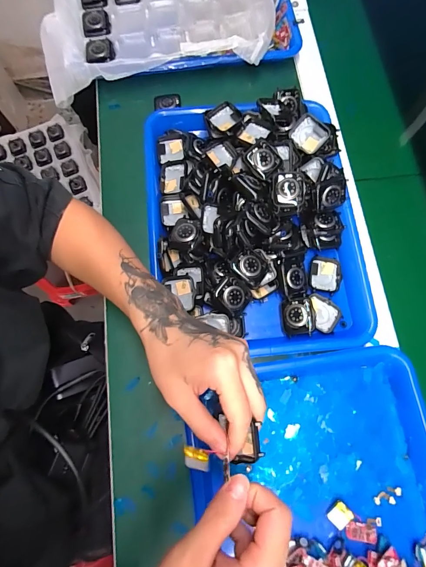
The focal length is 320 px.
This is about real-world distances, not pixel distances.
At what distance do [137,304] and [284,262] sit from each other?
179 millimetres

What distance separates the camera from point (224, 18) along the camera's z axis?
0.45 m

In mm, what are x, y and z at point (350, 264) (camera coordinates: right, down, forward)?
(171, -24, 399)

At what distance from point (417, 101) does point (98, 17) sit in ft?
2.38

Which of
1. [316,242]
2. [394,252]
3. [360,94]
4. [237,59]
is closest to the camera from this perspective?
[316,242]

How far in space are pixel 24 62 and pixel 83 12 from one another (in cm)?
93.9

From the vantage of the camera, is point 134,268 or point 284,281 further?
point 284,281

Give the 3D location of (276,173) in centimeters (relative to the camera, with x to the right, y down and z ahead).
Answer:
(7.3, -12.8, 37.1)

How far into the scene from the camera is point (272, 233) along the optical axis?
0.37m

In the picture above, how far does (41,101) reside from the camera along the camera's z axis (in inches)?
50.73

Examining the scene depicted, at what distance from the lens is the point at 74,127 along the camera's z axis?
796mm

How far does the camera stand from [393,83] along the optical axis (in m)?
0.74

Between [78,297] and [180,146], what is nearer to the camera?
[180,146]

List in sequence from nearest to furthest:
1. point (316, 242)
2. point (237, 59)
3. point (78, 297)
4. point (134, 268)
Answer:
1. point (134, 268)
2. point (316, 242)
3. point (237, 59)
4. point (78, 297)

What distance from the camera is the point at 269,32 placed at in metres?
0.43

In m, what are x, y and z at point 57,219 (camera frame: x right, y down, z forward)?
(-0.167, -0.069, 0.344)

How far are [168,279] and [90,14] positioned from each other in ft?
1.31

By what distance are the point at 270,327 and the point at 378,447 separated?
16.9 centimetres

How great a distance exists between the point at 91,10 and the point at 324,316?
531 millimetres

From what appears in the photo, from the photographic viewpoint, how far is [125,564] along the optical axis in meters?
0.33

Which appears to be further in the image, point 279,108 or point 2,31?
point 2,31

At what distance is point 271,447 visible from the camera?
13.49 inches

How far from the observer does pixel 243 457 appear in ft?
0.84
